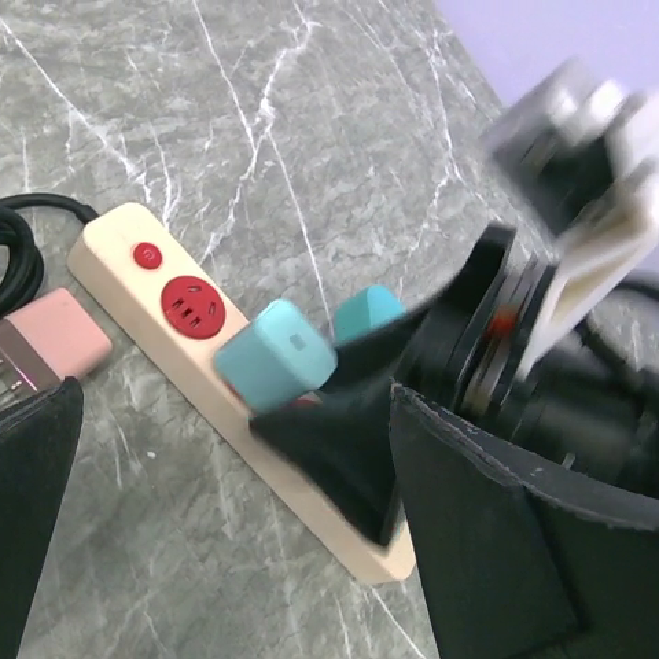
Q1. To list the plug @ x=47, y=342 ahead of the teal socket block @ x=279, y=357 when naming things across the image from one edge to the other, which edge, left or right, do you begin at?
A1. left

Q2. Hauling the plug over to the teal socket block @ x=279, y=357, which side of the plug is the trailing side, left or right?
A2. left

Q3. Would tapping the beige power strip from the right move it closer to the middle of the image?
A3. no

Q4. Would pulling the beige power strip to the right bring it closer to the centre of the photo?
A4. yes

